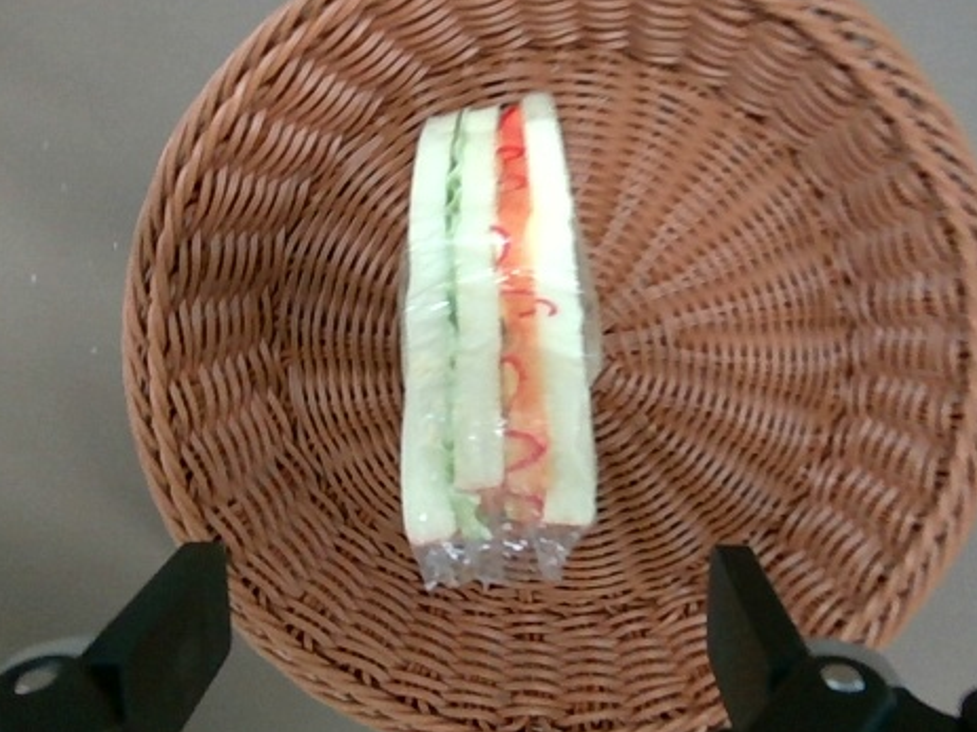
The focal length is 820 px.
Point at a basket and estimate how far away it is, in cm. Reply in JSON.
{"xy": [805, 309], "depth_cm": 30.4}
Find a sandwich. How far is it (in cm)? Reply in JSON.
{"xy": [499, 336], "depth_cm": 22.3}
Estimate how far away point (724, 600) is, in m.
0.13
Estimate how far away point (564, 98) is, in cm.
29.7
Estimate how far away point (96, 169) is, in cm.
31.6
